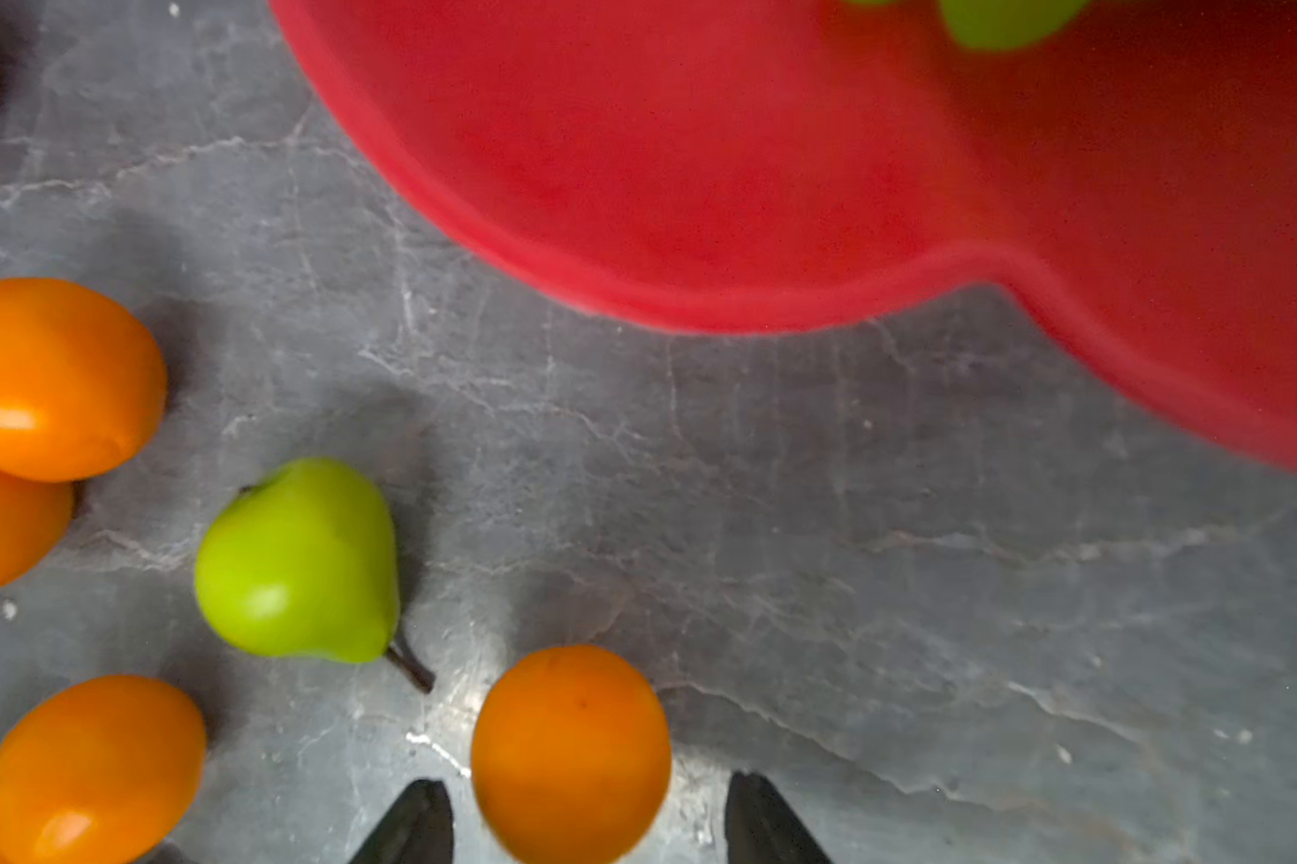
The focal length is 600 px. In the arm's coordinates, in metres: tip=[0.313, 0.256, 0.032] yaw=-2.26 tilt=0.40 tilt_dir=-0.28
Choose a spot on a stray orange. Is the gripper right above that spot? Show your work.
Stray orange: at (572, 730)
Where the gripper would land: (579, 808)
Offset right in the image ~ -0.001 m
Offset up in the image ~ 0.014 m
Image right, in the arm's axes = (cos(yaw), sin(yaw)) = (cos(-2.26), sin(-2.26)) = (-0.636, -0.772)
Image up, in the arm's axes = (-sin(yaw), cos(yaw)) = (0.772, -0.636)
Move = offset right * image right + offset up * image up = -0.001 * (-0.636, -0.772) + 0.014 * (0.772, -0.636) = (0.011, -0.008) m
Target = tip + move = (0.313, 0.256) + (0.011, -0.008) = (0.324, 0.248) m
Distance to move = sqrt(0.011**2 + (-0.008)**2) = 0.014 m
Lined up (within 0.02 m)? 0.014 < 0.02, so yes
